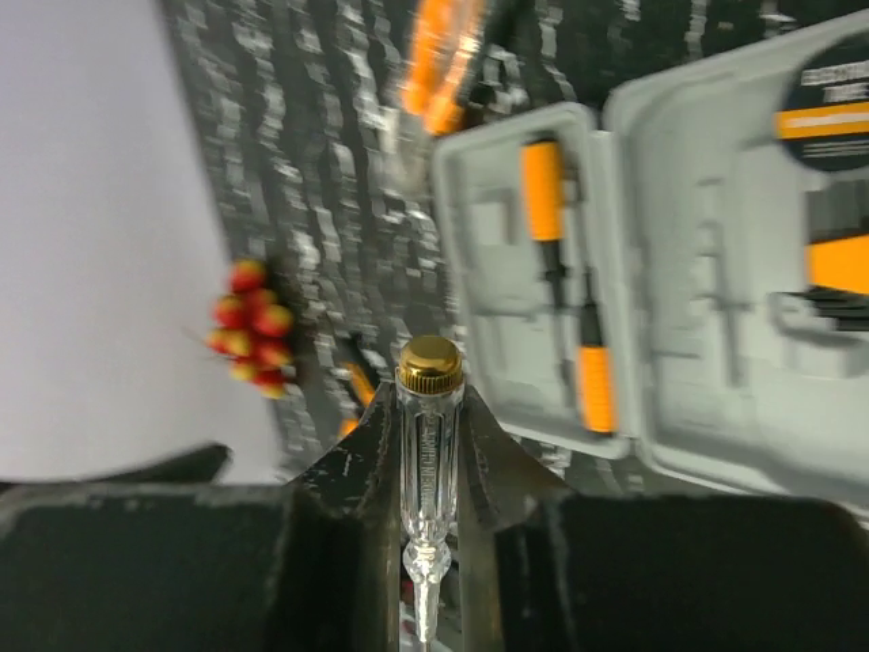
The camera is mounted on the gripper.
Operator: What does the gold cap at (x=429, y=363) measure across?
Robot: 1.3 cm.
Operator: What depth would a depth sensor at the camera report for the screwdriver at (x=541, y=155)?
Robot: 28.9 cm.
